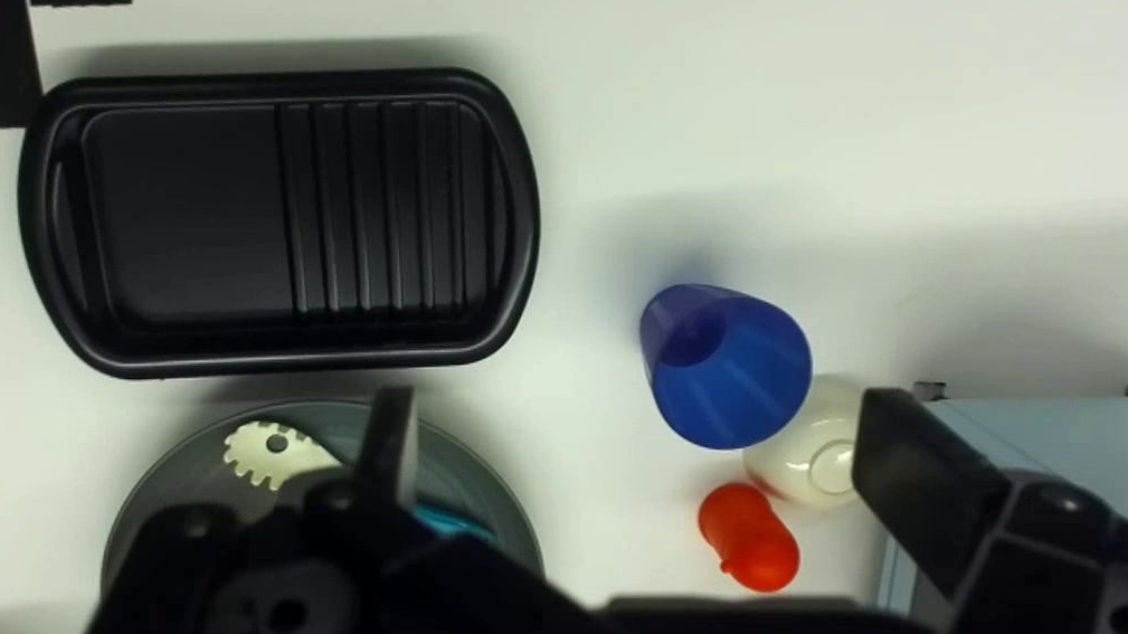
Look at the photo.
measured depth of the black tray - 43.6 cm
the black tray measured length - 25.6 cm
width across the black tray - 14.9 cm
